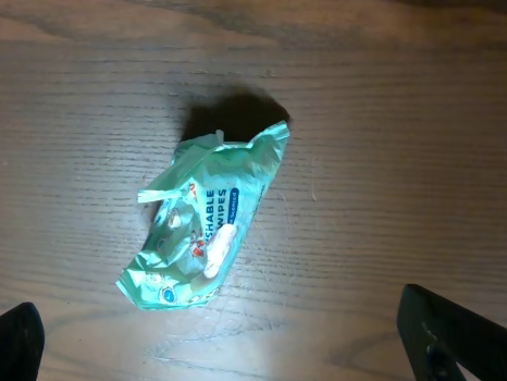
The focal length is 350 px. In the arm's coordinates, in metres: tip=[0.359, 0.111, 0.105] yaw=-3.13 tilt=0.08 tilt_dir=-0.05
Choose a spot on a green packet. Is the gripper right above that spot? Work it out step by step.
Green packet: pixel (213, 184)
Going straight down, the gripper lands at: (222, 209)
Gap right in the image ≈ -0.004 m
Gap up in the image ≈ 0.011 m
Image right, in the arm's axes = (cos(yaw), sin(yaw)) = (cos(-3.13), sin(-3.13)) = (-1.000, -0.012)
Image up, in the arm's axes = (-sin(yaw), cos(yaw)) = (0.012, -1.000)
Move = gap right · image right + gap up · image up = -0.004 · (-1.000, -0.012) + 0.011 · (0.012, -1.000) = (0.004, -0.011) m
Target = tip + move = (0.359, 0.111) + (0.004, -0.011) = (0.363, 0.100) m
Length of the move = √(0.004² + (-0.011)²) = 0.012 m
Lined up (within 0.02 m)? 0.012 < 0.02, so yes
